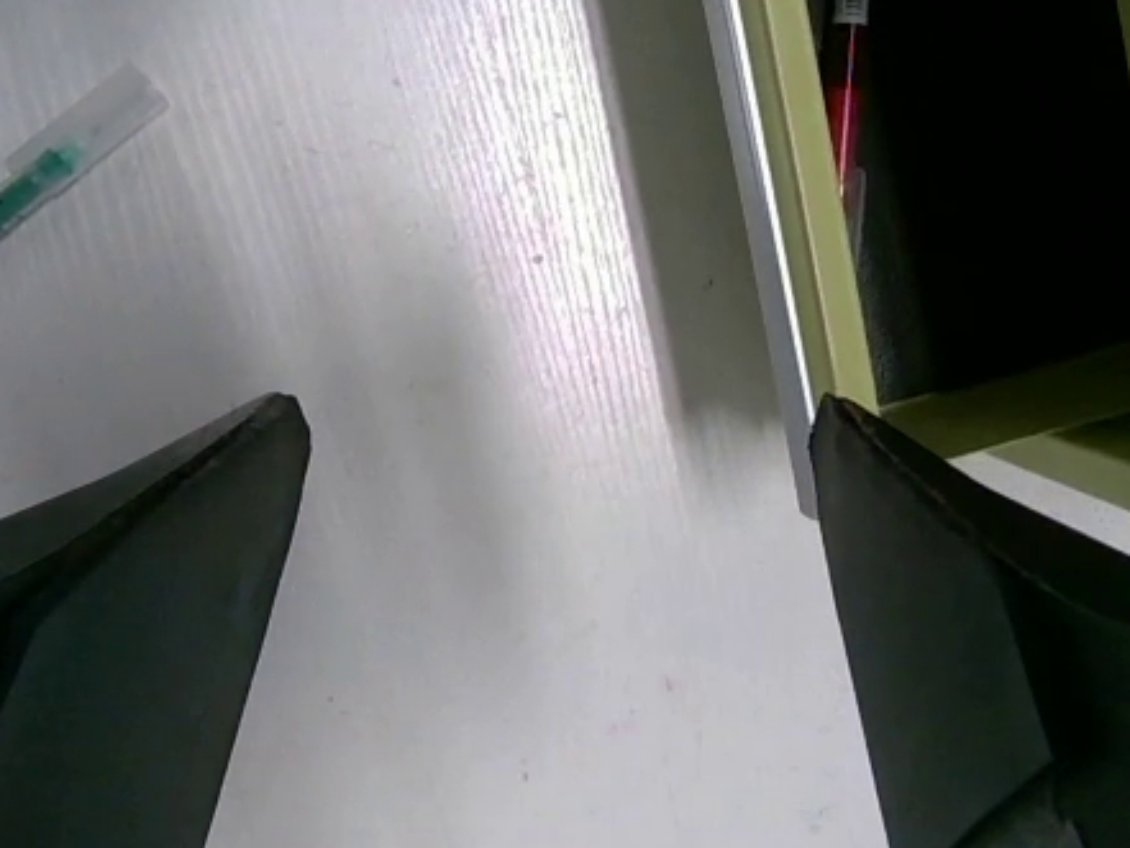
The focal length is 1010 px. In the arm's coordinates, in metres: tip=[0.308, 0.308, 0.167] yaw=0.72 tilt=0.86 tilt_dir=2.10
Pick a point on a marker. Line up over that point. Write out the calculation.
Marker: at (124, 103)
Where the gripper would land: (469, 339)
Gap right in the picture ≈ -0.094 m
Gap up in the picture ≈ 0.066 m
Picture right, in the arm's axes = (cos(yaw), sin(yaw)) = (cos(0.72), sin(0.72)) = (0.752, 0.659)
Picture up, in the arm's axes = (-sin(yaw), cos(yaw)) = (-0.659, 0.752)
Move = gap right × picture right + gap up × picture up = -0.094 × (0.752, 0.659) + 0.066 × (-0.659, 0.752) = (-0.114, -0.012) m
Target = tip + move = (0.308, 0.308) + (-0.114, -0.012) = (0.194, 0.296) m
Distance to move = √((-0.114)² + (-0.012)²) = 0.115 m
Already lined up (within 0.02 m)? 0.115 ≥ 0.02, so no
